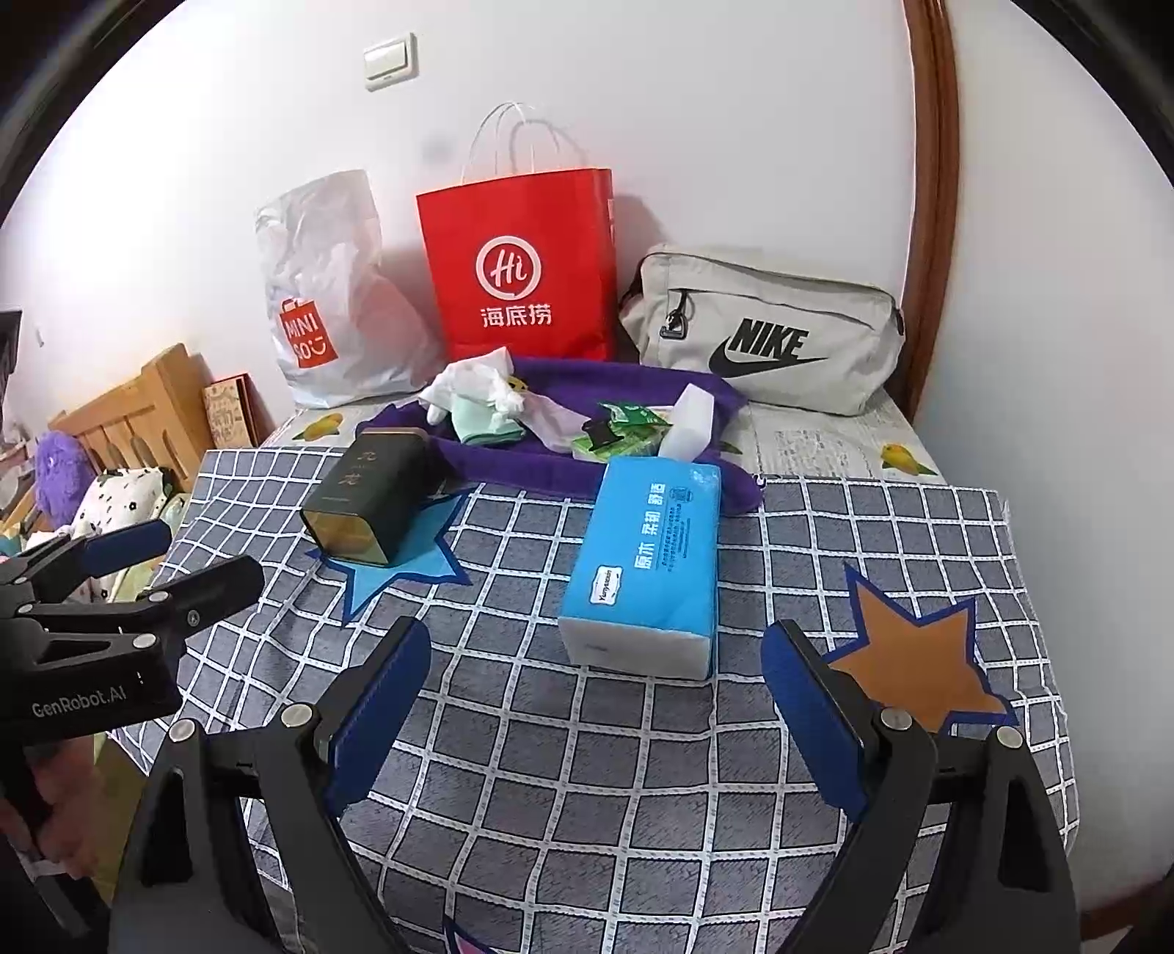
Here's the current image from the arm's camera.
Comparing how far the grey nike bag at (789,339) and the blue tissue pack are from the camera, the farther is the grey nike bag.
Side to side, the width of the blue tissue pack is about 0.09 m.
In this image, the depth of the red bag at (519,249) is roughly 0.48 m.
